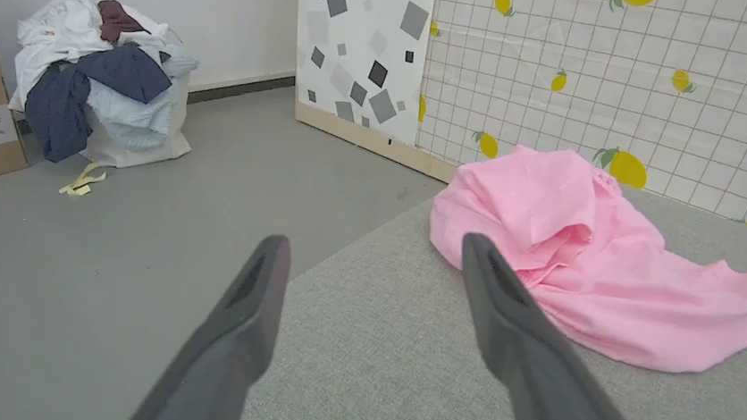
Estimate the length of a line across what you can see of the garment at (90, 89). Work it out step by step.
True size ≈ 36.5 cm
Endpoints: (33, 130), (144, 52)
Apparent size = sqrt((144 - 33)^2 + (130 - 52)^2) = 136 px
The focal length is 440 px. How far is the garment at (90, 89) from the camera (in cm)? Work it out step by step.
Depth = focal length * true size / apparent size = 440 * 36.5 / 136 = 118.1 cm
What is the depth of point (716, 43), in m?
0.784
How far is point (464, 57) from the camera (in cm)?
113.2
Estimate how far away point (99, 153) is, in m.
1.259
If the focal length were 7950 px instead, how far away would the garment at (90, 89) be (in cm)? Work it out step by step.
Depth = focal length * true size / apparent size = 7950 * 36.5 / 136 = 2133.6 cm
